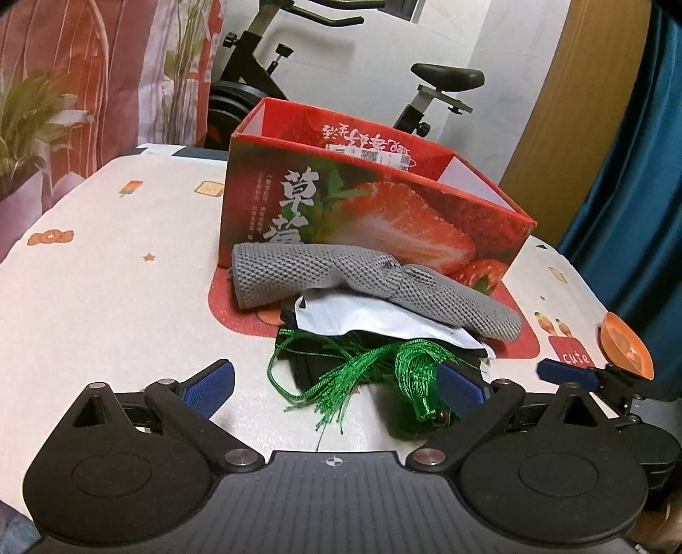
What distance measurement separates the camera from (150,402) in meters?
0.081

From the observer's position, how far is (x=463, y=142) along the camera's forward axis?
1048 millimetres

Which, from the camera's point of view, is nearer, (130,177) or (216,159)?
(130,177)

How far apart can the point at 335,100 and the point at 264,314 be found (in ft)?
3.752

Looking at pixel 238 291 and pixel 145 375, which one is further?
pixel 238 291

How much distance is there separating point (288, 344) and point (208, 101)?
83.2 centimetres

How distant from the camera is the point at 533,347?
33.3 centimetres

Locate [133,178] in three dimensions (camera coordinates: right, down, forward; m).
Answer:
(-0.290, -0.158, 0.373)

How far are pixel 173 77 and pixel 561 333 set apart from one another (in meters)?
0.848

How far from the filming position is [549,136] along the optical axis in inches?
25.71

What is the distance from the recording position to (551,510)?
3.6cm

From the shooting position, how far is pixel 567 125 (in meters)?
0.625

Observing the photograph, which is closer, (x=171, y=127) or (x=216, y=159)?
(x=216, y=159)

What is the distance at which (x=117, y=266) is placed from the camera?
24.6cm

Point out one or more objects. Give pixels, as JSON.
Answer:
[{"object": "orange dish", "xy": [625, 351]}]

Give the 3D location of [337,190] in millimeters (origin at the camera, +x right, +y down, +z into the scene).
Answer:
(2, -78, 248)

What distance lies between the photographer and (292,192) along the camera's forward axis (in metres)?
0.246

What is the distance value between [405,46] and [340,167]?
45.90 inches
